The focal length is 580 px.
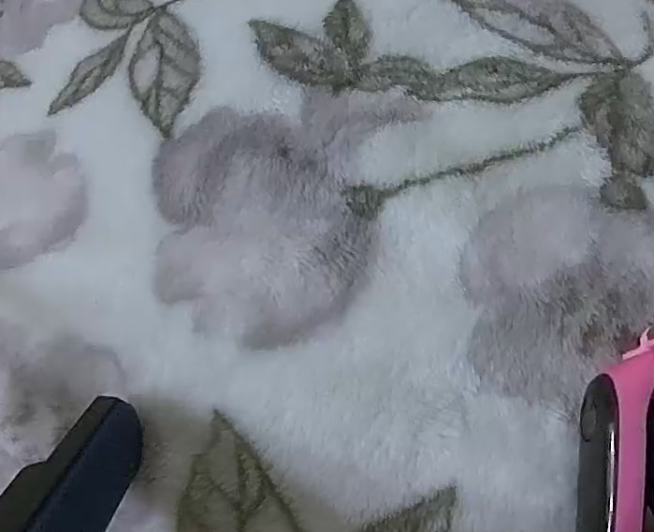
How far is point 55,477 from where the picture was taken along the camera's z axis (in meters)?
0.083

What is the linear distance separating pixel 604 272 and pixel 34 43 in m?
0.168

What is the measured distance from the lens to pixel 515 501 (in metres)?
0.103

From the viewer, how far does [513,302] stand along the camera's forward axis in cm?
11.5

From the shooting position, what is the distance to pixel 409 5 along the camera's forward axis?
140 mm

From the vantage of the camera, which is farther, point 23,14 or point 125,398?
point 23,14

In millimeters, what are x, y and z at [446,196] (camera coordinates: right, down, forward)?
(26, -15, 123)

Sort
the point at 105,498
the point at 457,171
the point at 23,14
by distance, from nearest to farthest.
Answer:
the point at 105,498 → the point at 457,171 → the point at 23,14

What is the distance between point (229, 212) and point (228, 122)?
24mm

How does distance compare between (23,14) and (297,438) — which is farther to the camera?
(23,14)

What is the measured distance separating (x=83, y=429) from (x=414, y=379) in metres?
0.065

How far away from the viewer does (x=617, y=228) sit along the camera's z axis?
11.7 centimetres

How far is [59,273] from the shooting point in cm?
12.5

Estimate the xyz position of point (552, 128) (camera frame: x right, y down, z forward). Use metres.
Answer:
(0.053, -0.032, 0.126)

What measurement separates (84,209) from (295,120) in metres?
0.055

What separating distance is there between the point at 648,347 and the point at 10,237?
14.8cm

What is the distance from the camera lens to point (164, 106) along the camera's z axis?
0.137m

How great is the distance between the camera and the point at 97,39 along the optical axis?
14.6 centimetres

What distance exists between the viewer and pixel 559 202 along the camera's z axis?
120 millimetres

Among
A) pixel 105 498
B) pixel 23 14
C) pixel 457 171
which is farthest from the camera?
pixel 23 14

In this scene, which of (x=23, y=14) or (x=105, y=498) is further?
(x=23, y=14)

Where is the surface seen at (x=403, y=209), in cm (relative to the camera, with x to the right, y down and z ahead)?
(1.6, -1.2, 12.3)
